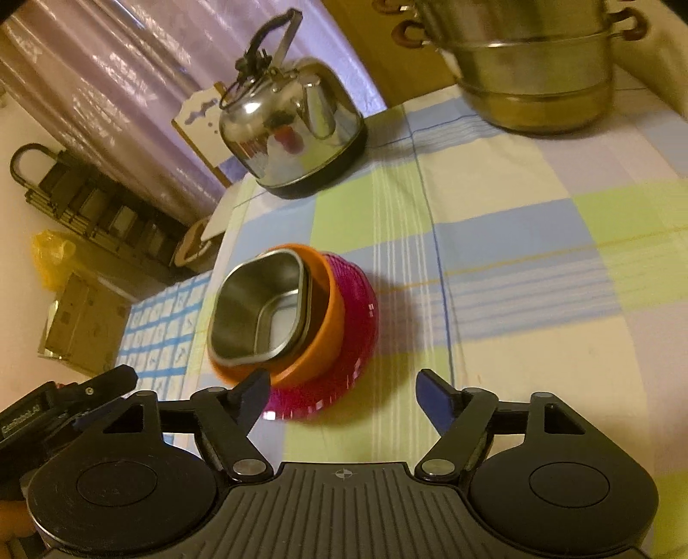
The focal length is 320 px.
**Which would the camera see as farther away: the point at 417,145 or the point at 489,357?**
The farther one is the point at 417,145.

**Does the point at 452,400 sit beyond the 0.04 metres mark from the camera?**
Yep.

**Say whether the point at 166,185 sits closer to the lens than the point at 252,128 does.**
Nope.

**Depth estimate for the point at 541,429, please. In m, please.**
About 0.064 metres.

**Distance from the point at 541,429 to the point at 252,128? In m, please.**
I get 0.501 metres.

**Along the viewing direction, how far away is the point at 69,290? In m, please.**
Maybe 1.138 metres.

